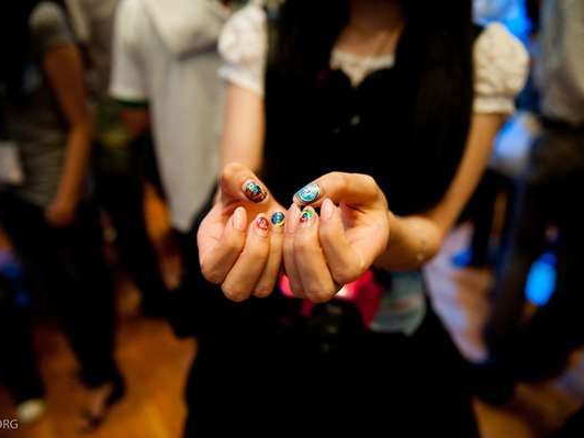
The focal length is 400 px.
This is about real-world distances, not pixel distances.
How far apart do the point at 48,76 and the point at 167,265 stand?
47.6 inches

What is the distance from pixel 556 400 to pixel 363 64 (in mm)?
1284

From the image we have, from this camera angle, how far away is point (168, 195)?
1166 mm

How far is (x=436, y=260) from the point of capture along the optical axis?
196cm

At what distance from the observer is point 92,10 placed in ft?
4.57

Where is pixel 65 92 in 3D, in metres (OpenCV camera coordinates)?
(-0.57, -0.32, 0.98)

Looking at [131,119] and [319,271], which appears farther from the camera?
[131,119]

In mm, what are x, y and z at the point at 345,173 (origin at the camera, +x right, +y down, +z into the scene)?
(52, -44, 392)

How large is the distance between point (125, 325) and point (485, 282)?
1591mm

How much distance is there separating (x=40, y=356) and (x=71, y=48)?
46.1 inches

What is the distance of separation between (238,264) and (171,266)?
1.72 metres

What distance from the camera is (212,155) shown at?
1033mm

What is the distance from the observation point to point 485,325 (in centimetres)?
141

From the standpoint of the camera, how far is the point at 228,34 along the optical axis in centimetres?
69

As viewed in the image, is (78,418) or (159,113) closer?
(159,113)

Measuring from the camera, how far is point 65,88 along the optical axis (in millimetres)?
974

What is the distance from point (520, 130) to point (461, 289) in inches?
28.2

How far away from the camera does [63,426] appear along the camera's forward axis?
1.24 meters

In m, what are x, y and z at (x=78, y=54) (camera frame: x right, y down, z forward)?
(-0.55, -0.42, 1.00)

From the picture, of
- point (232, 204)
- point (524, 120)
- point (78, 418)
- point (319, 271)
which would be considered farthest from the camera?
point (524, 120)

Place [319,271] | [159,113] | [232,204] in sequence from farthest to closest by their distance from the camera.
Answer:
[159,113], [232,204], [319,271]

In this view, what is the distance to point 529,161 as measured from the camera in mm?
1086

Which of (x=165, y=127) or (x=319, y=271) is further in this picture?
(x=165, y=127)
